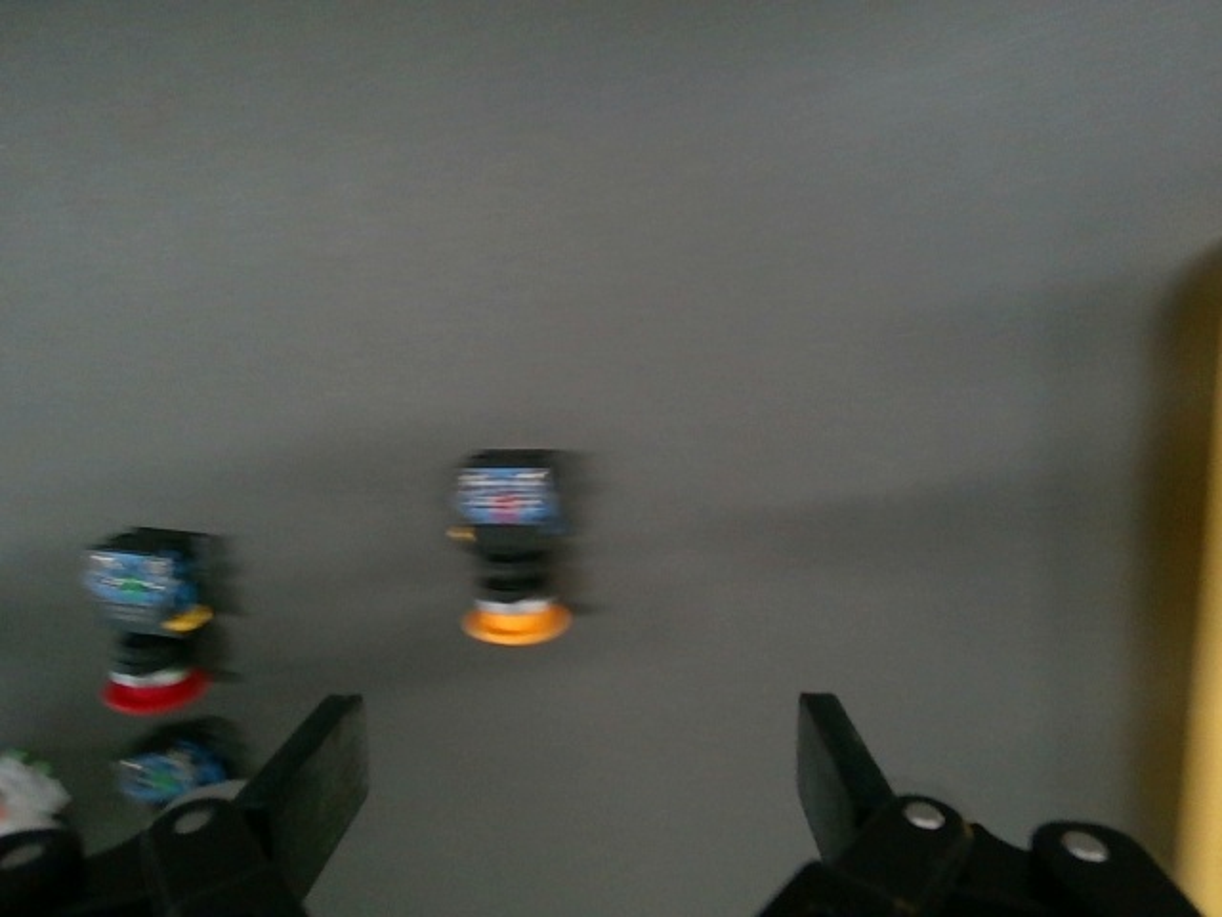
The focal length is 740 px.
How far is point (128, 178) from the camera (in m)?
0.292
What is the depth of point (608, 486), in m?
0.320
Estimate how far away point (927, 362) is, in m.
0.298
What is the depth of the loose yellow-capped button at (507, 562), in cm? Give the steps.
Real size ≈ 8.2 cm
Edges: (500, 450), (513, 645)
Size in the image = √((513 − 500)² + (645 − 450)²) = 195 px
Depth = focal length × real size / size in the image = 740 × 8.2 / 195 = 31.1 cm
